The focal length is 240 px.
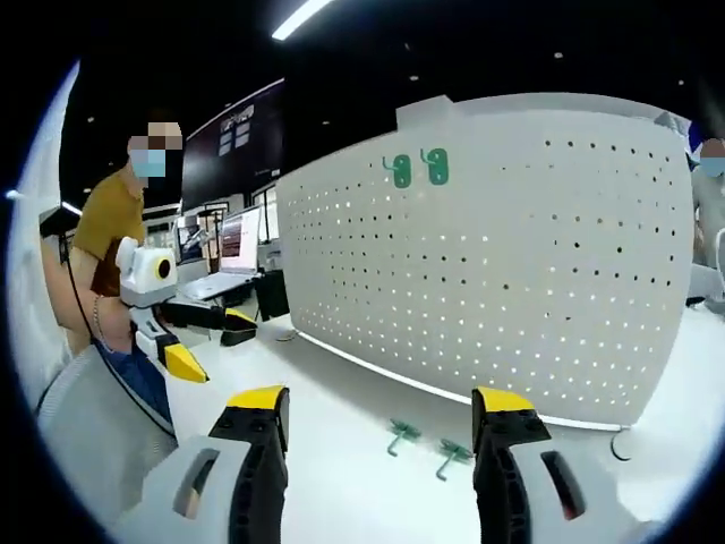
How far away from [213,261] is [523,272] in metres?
5.020

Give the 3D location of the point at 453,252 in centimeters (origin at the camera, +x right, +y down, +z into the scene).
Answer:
(9.1, -3.0, 26.9)

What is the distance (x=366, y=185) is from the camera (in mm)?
329

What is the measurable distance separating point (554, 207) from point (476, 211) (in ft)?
0.291

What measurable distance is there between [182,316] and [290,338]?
1.065ft

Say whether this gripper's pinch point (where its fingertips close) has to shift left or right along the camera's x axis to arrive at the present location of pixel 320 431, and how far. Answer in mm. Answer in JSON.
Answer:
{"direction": "left", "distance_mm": 85}

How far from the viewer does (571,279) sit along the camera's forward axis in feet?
0.607

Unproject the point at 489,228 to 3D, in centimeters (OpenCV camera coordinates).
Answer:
(12.3, -5.3, 23.5)

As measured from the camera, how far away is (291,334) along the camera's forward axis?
560 millimetres

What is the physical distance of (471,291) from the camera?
26.4 centimetres

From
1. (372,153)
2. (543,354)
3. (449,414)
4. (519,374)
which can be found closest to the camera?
(543,354)

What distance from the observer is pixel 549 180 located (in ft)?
0.586

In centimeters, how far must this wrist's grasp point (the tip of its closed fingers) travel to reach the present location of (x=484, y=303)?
17.4

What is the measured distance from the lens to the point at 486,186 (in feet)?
0.739

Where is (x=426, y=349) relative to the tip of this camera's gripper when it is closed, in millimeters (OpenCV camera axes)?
(60, 47, 197)

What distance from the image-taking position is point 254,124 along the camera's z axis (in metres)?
0.589

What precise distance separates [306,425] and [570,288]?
36.2 cm

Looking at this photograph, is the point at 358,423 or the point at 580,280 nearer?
the point at 580,280

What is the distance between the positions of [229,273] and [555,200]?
3.329 feet

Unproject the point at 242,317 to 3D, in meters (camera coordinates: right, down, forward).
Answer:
(-0.176, 0.053, 0.279)

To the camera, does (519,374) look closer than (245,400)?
No

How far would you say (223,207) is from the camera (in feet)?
12.742

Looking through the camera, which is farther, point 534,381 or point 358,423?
point 358,423

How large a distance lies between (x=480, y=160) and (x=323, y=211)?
0.898 feet

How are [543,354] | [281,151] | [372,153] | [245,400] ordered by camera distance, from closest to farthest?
[245,400], [543,354], [372,153], [281,151]

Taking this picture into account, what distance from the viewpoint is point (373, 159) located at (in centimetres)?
31.0

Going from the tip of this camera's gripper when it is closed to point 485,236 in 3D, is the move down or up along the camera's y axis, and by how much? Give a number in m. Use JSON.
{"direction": "up", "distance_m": 0.101}
